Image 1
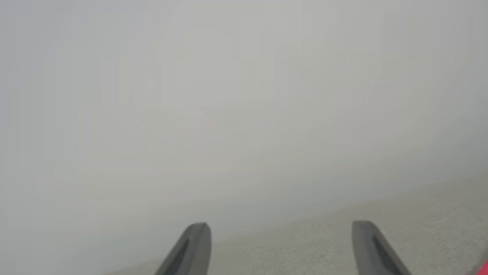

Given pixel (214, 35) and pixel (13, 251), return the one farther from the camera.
pixel (13, 251)
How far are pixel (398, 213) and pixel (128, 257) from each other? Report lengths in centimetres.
approximately 47.1 cm
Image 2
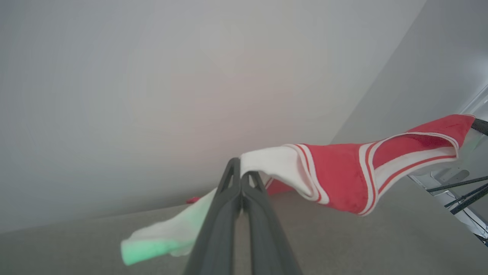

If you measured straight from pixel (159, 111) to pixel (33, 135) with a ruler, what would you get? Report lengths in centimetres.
approximately 23.0 cm
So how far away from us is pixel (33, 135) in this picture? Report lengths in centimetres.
approximately 32.7 cm
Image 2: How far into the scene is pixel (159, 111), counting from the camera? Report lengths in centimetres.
approximately 36.0 cm
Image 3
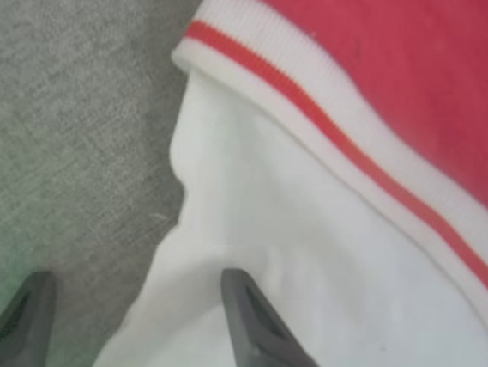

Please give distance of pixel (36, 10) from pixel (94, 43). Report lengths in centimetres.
approximately 1.5 cm
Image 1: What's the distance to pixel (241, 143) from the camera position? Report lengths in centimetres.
approximately 57.2 cm
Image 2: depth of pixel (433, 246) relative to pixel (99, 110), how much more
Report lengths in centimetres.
approximately 7.7 cm
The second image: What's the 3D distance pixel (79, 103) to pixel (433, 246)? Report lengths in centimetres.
approximately 79.3 cm
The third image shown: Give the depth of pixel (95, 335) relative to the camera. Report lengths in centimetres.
approximately 9.7 cm
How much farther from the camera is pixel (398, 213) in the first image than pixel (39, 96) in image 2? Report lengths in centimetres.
11.0 cm
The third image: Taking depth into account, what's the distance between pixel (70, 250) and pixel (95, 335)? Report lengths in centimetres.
approximately 2.2 cm
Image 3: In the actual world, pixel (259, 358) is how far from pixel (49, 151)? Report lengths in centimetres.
approximately 6.4 cm
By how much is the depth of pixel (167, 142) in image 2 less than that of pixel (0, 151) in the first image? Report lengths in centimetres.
12.4 cm
